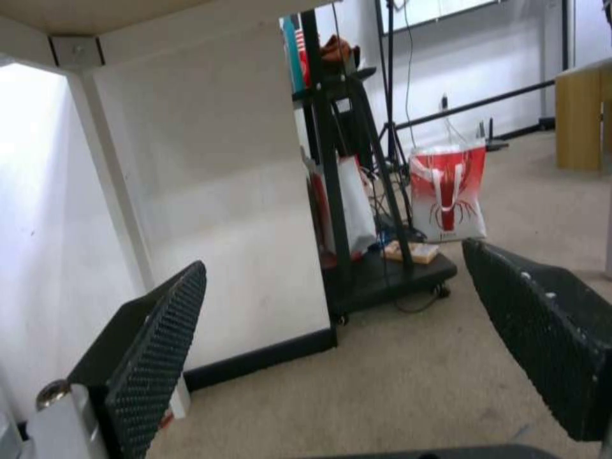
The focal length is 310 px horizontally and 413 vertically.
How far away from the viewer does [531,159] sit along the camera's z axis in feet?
7.165

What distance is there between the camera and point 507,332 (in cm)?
9.5

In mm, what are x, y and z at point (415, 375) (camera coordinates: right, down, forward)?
(252, 246, 736)

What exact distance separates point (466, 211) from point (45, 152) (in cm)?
138.3

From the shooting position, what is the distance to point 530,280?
85 millimetres

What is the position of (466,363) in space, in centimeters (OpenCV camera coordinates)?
(36.7, 22.3, 72.9)

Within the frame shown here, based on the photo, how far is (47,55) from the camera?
54.3 cm

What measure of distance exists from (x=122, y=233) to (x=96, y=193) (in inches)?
5.31

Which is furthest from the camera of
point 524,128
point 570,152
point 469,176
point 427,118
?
point 524,128

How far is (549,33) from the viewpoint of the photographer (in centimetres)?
281.7

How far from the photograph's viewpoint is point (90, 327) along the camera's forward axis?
84.0 centimetres

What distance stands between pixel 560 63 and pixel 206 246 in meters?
3.520

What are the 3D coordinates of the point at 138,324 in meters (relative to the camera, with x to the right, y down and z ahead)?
(-0.044, 0.017, 0.081)

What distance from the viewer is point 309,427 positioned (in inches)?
26.85

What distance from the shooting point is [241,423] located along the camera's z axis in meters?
0.740

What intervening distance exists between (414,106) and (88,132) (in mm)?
2750

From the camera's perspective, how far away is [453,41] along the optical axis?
2.792 meters

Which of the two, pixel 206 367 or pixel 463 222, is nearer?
pixel 206 367

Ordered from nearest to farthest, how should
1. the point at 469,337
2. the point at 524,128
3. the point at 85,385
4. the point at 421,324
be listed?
1. the point at 85,385
2. the point at 469,337
3. the point at 421,324
4. the point at 524,128

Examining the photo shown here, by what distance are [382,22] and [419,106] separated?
735 millimetres

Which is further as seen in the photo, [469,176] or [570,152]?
[570,152]

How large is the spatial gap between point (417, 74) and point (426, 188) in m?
1.862

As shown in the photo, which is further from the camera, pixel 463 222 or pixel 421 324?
pixel 463 222
